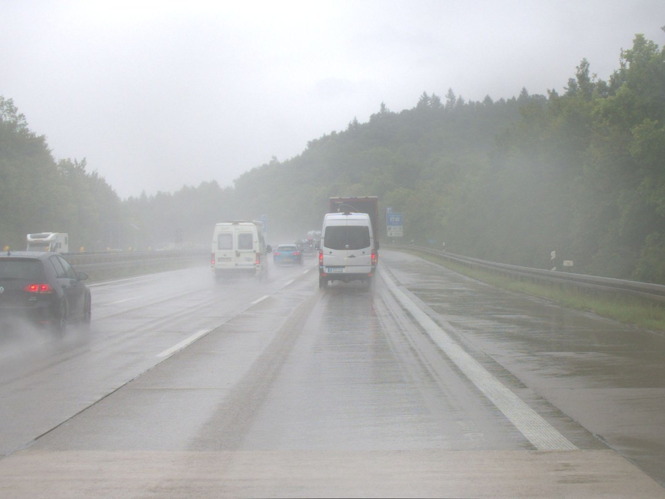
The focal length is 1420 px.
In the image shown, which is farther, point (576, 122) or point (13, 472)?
point (576, 122)

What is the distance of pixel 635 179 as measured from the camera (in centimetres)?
4995

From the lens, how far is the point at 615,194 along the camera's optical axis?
174ft

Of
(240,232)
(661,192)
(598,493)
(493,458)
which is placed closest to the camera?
(598,493)

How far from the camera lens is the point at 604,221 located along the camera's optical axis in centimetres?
5834

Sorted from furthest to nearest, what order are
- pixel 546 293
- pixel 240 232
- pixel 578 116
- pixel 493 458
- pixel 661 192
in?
pixel 578 116
pixel 240 232
pixel 661 192
pixel 546 293
pixel 493 458

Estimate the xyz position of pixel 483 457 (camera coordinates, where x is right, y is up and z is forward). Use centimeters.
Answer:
(106, -145, 1003)

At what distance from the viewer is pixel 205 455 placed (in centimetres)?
1011

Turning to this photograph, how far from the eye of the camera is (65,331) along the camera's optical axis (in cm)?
2132

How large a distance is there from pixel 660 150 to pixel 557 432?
33.5 metres

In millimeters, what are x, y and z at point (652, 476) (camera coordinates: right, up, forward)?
(2094, -1475, 9289)

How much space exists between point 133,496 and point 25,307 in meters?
13.2

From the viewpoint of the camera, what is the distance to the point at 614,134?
57.1 meters

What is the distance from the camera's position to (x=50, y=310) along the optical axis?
21.4 metres

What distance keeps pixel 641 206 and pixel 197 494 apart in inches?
1642

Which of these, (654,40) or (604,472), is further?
(654,40)

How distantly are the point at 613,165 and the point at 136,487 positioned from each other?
45676 millimetres

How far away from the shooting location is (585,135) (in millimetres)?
63892

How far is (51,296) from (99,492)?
13294 millimetres

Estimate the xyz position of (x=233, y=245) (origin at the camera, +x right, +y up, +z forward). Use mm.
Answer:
(-3871, 147, 55576)

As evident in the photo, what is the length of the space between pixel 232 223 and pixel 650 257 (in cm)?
1633

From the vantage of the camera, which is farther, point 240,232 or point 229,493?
point 240,232

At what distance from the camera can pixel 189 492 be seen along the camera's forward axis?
8.57m
